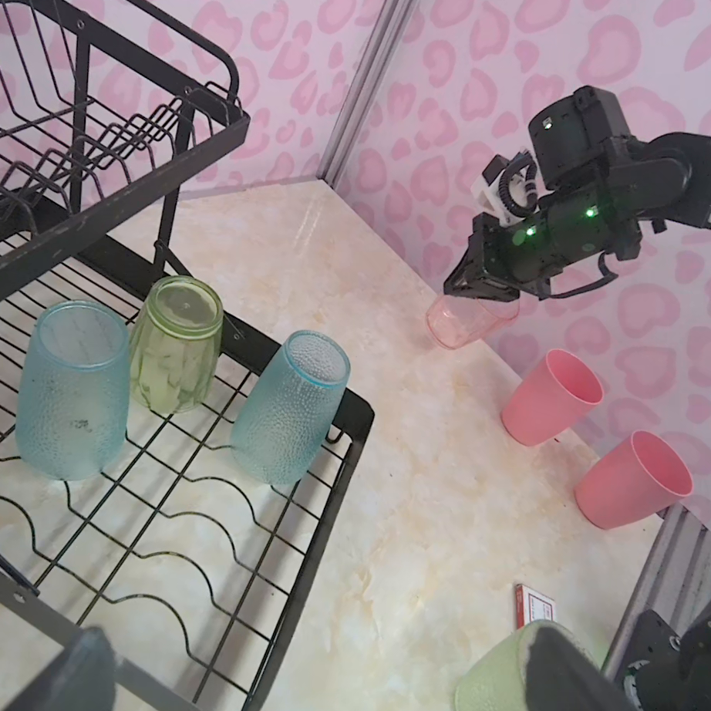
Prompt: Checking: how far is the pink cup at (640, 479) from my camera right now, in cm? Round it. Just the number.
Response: 57

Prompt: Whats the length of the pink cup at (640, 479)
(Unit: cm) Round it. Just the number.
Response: 12

